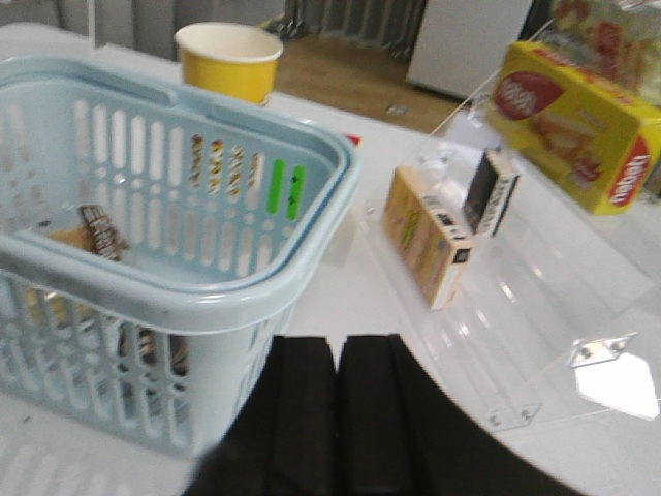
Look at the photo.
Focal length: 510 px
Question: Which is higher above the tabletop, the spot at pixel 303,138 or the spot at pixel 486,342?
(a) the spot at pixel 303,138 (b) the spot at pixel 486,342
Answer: a

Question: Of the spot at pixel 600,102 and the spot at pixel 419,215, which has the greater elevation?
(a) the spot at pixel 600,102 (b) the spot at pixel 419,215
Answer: a

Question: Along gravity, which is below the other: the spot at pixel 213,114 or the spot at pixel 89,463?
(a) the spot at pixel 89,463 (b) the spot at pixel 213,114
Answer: a

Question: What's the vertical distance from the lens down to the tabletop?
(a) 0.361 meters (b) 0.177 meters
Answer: a

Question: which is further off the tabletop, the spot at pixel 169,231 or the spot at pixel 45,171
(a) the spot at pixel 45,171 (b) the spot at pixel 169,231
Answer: a

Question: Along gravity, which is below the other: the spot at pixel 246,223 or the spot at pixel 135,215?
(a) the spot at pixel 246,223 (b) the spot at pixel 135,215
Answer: b

